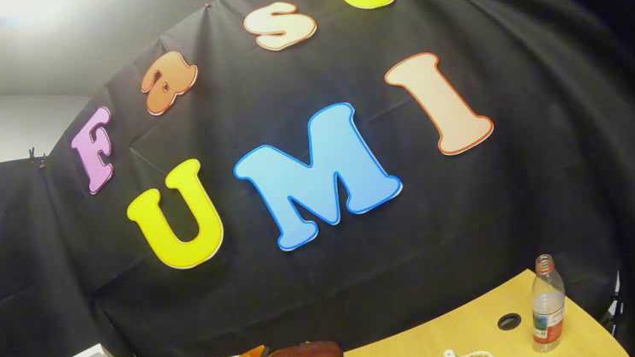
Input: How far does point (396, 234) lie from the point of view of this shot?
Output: Roughly 24.0 in from the viewpoint.
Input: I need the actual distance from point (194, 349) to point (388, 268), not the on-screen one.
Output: approx 27.3 in
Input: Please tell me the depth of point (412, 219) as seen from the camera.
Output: I'd estimate 23.7 in.
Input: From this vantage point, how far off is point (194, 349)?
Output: Point (194, 349) sits about 26.6 in away.
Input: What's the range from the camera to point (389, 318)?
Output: Looks like 23.8 in.
